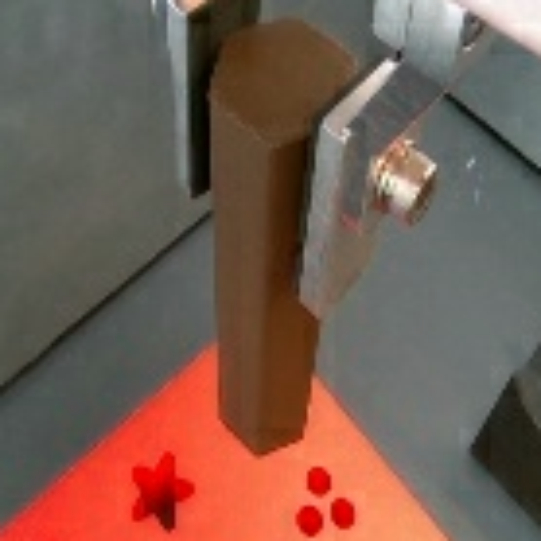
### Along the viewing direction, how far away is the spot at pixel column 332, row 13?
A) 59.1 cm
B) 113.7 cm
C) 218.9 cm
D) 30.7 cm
A

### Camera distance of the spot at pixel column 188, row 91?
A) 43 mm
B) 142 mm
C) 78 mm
B

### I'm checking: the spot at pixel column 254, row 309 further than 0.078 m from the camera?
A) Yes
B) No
A

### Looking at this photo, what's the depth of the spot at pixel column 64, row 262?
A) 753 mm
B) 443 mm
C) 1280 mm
B

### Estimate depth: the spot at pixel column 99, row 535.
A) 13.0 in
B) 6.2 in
A

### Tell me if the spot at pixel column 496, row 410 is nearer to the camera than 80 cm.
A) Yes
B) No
A

